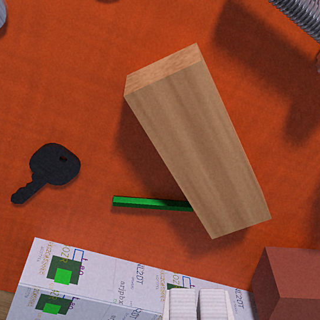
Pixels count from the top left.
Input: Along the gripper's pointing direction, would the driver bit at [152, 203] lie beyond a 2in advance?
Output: Yep
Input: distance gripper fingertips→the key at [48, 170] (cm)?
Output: ~11.2cm
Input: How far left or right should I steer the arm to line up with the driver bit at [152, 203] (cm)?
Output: 2.0cm to the left
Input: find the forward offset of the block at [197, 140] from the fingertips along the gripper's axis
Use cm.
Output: ~7.0cm
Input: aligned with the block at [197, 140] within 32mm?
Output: Yep
